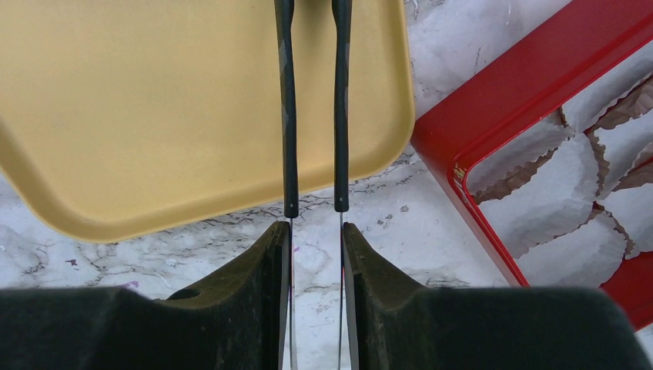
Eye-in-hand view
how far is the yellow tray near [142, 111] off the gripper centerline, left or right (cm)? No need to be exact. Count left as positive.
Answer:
9
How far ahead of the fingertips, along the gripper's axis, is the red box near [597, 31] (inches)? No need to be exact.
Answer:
3
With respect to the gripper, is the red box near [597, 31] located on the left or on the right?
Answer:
right
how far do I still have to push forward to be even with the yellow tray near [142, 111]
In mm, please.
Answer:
65
